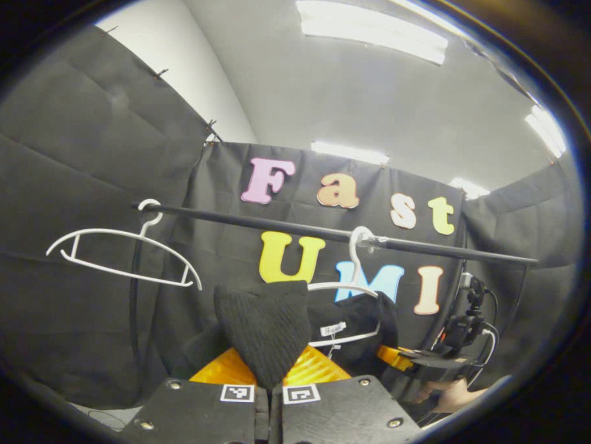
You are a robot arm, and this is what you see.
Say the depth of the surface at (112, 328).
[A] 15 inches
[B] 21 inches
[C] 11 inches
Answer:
[B] 21 inches
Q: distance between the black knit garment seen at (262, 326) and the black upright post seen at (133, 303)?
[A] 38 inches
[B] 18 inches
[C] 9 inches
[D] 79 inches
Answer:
[B] 18 inches
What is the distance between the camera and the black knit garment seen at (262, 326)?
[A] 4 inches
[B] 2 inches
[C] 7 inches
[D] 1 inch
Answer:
[A] 4 inches
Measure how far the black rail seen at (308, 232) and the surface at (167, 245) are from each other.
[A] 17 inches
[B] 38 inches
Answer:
[B] 38 inches
